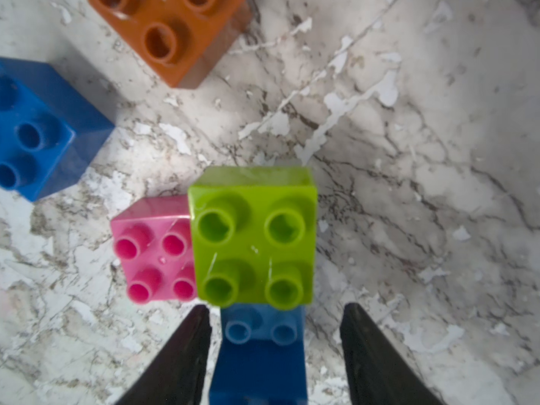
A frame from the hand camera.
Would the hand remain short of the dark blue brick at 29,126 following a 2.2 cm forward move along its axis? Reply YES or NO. NO
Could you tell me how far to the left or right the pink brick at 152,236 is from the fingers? 4.1 cm to the left
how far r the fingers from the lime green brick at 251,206 5.2 cm
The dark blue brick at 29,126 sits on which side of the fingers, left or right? Left
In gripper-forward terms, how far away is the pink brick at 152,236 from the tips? 0.6 cm
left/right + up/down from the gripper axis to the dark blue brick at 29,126 7.3 cm to the left / 6.6 cm up
